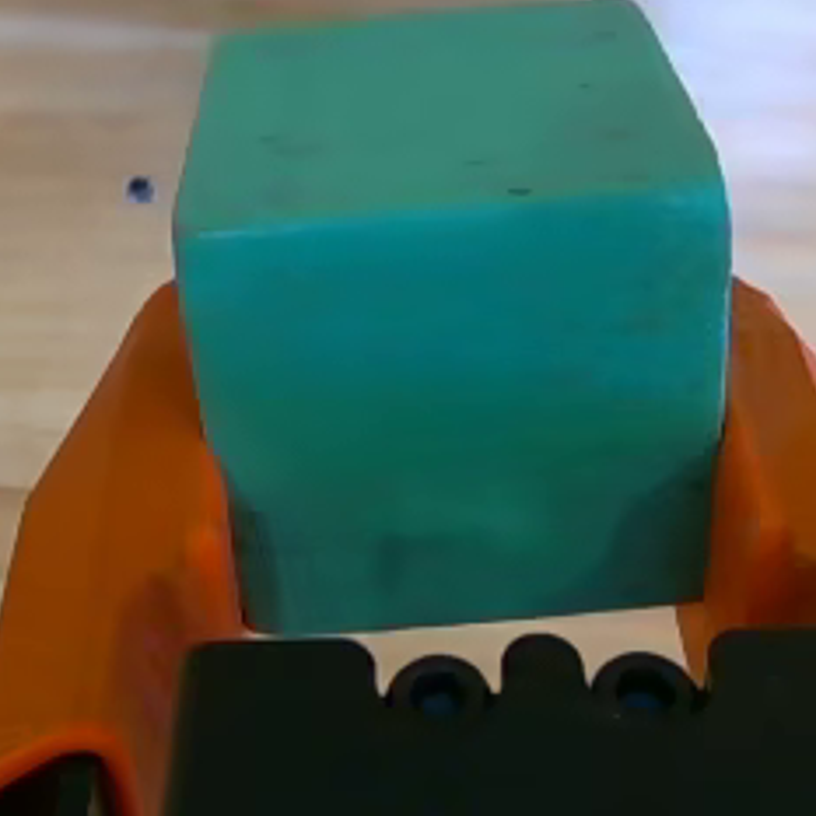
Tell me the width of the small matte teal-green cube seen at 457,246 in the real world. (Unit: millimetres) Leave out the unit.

43

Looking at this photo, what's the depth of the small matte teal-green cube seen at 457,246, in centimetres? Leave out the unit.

10.7

